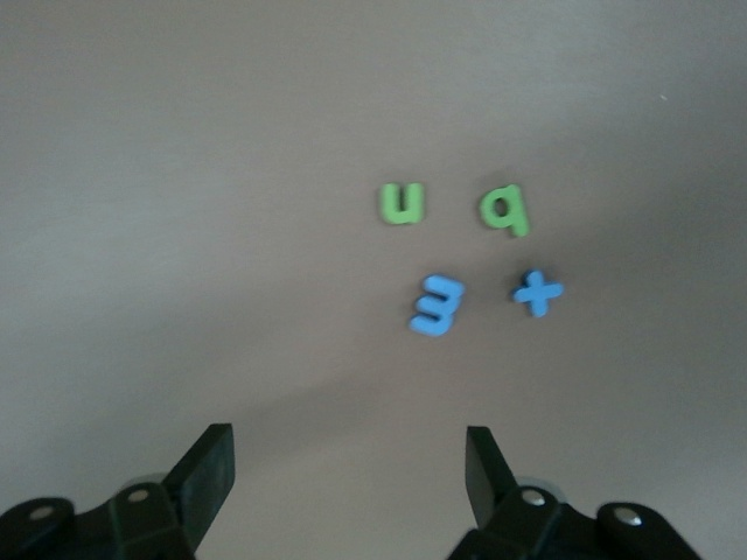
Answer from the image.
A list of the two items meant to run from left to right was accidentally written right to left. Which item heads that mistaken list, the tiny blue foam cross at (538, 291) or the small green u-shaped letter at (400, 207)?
the tiny blue foam cross
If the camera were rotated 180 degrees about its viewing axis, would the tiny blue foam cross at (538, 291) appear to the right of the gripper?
no
